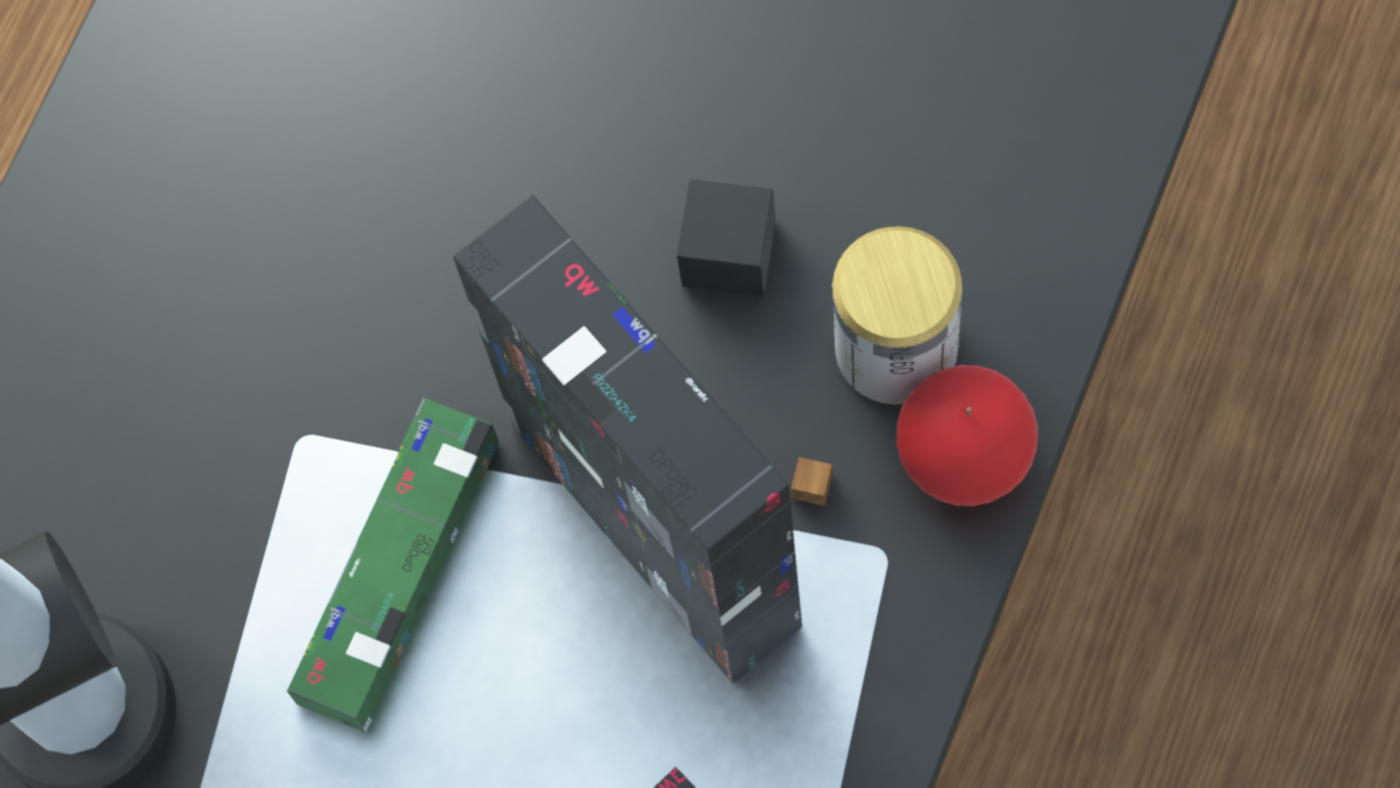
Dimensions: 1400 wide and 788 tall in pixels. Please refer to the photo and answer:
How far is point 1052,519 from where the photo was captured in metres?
2.641

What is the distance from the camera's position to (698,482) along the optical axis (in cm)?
156.6

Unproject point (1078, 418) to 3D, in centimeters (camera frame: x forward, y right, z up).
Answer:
(266.9, 32.5, -2.1)

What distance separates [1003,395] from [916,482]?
0.074 meters

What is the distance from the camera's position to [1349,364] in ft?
8.764

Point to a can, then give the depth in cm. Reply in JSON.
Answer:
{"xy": [895, 312], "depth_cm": 177.3}

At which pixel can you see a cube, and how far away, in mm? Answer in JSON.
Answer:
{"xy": [726, 237], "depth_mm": 1858}

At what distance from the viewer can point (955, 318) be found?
5.856 feet

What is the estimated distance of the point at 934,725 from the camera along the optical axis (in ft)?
5.924

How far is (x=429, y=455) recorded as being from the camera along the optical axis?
183.9 cm

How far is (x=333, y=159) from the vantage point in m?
1.944

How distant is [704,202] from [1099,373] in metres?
0.889

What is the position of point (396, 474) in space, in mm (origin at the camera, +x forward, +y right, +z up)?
(1836, -179, -48)

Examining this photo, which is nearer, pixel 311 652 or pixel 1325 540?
pixel 311 652

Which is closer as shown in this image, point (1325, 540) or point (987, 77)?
point (987, 77)

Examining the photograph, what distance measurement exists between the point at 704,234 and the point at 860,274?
0.397ft

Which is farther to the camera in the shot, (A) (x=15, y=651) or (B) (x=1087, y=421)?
(B) (x=1087, y=421)

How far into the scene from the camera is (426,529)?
1824 mm

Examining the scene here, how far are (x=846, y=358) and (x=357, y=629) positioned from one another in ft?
1.074
